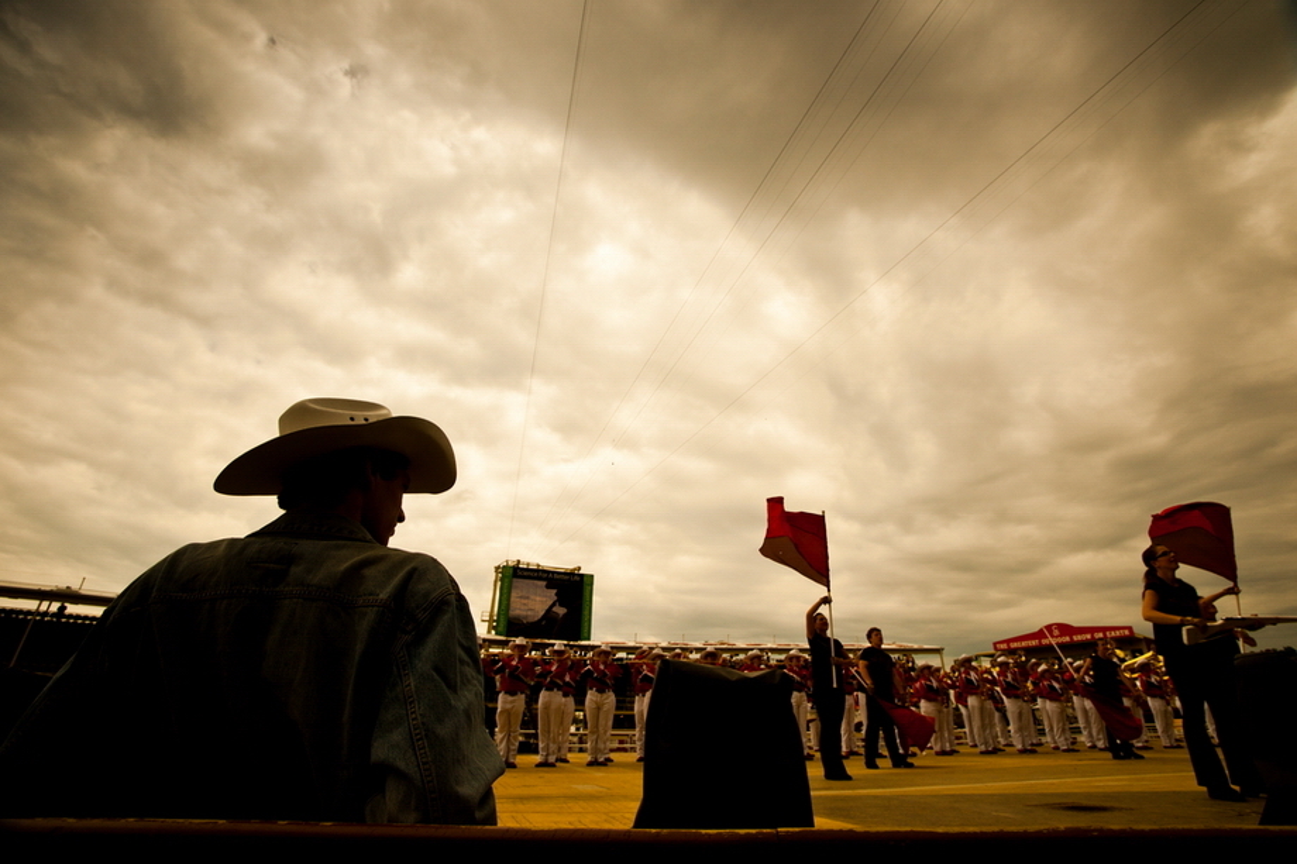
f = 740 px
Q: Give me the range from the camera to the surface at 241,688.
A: approx. 6 ft
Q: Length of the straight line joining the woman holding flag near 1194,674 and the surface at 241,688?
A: approx. 17 ft
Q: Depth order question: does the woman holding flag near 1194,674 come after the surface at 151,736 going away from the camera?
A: yes
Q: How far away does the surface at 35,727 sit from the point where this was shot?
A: approx. 5 ft
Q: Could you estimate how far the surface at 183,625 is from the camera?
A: approx. 6 ft
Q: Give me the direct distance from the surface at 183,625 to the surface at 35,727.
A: approx. 1 ft
